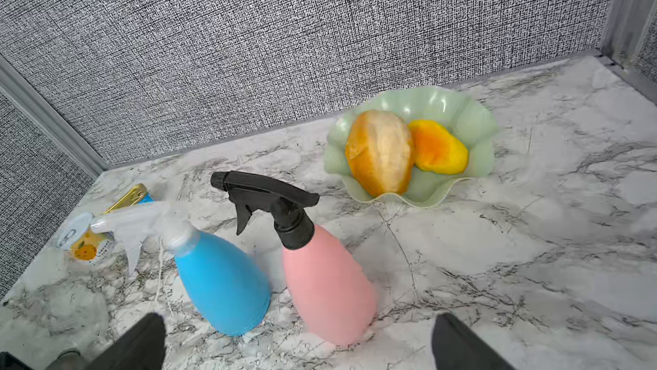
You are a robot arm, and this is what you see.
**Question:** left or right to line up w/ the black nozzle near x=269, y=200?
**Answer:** left

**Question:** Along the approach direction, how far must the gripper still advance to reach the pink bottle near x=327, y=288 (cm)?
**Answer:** 13.0

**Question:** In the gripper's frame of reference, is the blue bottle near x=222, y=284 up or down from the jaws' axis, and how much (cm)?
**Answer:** 15.7 down

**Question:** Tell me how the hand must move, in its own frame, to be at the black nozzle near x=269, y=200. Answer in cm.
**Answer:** 2.8 to the left, 4.1 down and 14.1 forward

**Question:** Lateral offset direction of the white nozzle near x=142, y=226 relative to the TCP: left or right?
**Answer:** left

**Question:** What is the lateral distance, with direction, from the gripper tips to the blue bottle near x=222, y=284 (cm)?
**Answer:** 8.8 to the left

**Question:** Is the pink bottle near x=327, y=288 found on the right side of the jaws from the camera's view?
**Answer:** yes

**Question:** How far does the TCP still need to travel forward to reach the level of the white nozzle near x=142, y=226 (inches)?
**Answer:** 6.4

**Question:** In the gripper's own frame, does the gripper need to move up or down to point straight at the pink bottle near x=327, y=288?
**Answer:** down

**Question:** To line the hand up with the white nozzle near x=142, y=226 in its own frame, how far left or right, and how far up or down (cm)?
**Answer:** 15.5 to the left and 8.3 down

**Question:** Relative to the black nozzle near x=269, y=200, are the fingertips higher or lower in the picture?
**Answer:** lower

